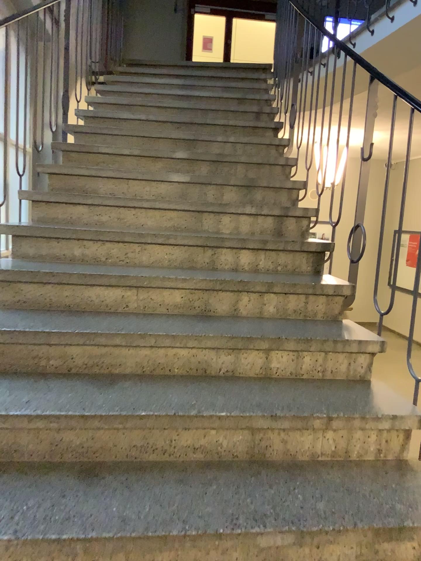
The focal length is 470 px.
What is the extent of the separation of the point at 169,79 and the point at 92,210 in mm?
2647

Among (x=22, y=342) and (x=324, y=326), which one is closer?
(x=22, y=342)

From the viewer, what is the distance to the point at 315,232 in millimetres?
2520

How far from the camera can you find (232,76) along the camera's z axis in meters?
4.77

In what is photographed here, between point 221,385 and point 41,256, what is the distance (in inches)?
43.4

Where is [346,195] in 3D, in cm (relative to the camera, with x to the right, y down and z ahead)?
(66, -38, 224)

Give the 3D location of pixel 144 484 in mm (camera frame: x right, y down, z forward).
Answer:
(-181, 587, 1302)

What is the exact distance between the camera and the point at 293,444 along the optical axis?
4.86ft

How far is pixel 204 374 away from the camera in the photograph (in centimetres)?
174

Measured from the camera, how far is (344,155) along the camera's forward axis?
2.38 meters

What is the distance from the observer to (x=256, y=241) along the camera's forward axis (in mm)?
2324

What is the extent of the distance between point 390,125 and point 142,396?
1.39 meters

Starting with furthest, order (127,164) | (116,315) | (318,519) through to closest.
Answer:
(127,164) > (116,315) > (318,519)

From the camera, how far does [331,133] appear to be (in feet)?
8.37

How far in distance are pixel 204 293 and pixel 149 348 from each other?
0.41 metres

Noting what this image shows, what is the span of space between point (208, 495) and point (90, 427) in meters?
0.40

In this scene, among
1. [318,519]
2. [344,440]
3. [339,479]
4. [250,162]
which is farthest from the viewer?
[250,162]

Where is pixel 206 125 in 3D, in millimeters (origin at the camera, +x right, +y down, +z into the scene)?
(-28, -1167, 3635)

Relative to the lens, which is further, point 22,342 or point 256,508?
point 22,342

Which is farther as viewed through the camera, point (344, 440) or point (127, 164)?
point (127, 164)

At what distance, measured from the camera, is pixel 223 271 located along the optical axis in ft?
7.31

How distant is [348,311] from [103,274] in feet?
3.56

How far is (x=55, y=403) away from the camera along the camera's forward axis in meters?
1.42
